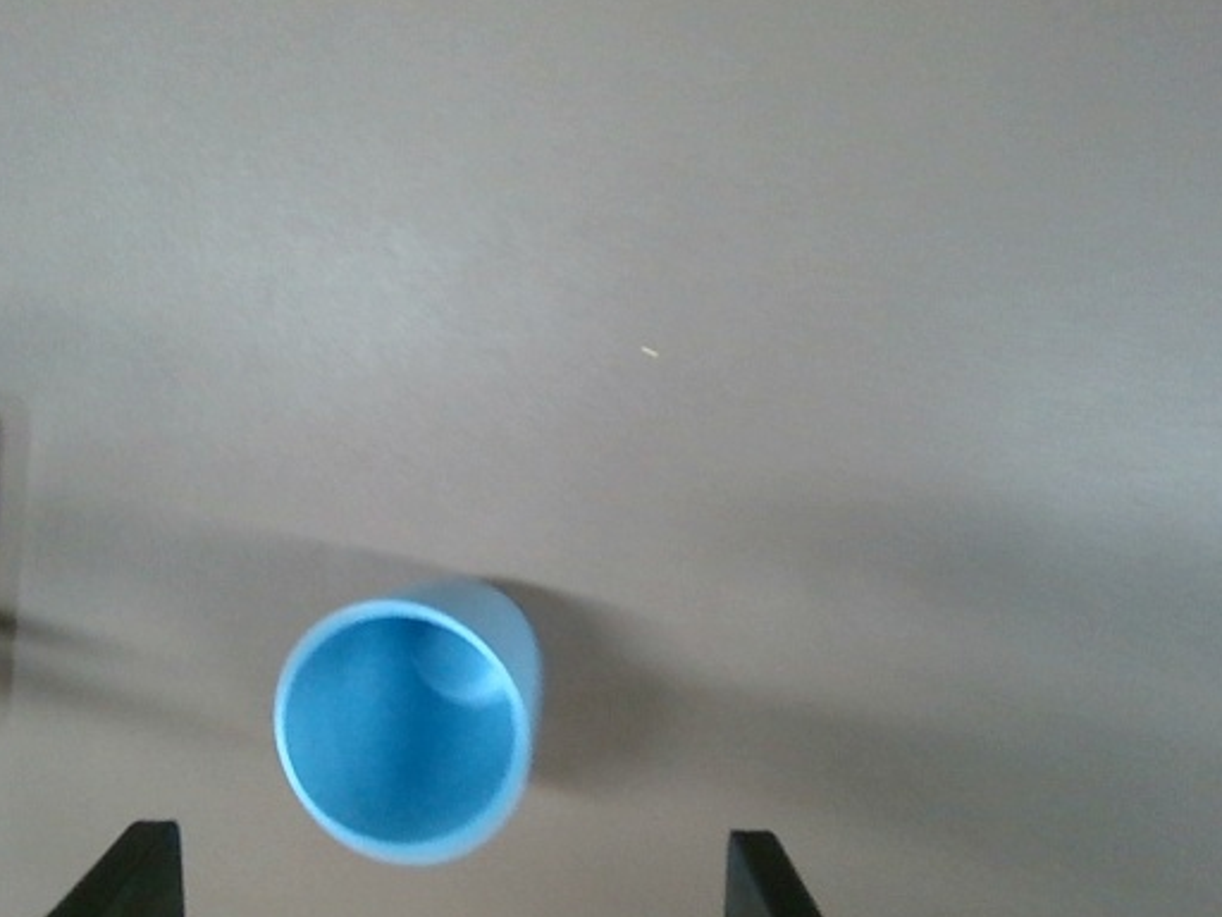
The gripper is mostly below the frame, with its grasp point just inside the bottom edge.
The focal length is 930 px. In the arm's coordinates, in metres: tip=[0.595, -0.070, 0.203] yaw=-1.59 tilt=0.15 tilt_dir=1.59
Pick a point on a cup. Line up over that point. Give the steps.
Cup: at (404, 729)
Spot straight below the gripper: (567, 636)
Error right in the image ≈ -0.058 m
Error up in the image ≈ -0.029 m
Image right, in the arm's axes = (cos(yaw), sin(yaw)) = (cos(-1.59), sin(-1.59)) = (-0.019, -1.000)
Image up, in the arm's axes = (-sin(yaw), cos(yaw)) = (1.000, -0.019)
Move = error right · image right + error up · image up = -0.058 · (-0.019, -1.000) + (-0.029) · (1.000, -0.019) = (-0.028, 0.059) m
Target = tip + move = (0.595, -0.070) + (-0.028, 0.059) = (0.567, -0.011) m
Distance to move = √((-0.028)² + 0.059²) = 0.065 m
Lined up before the move (within 0.02 m)? 0.065 ≥ 0.02, so no
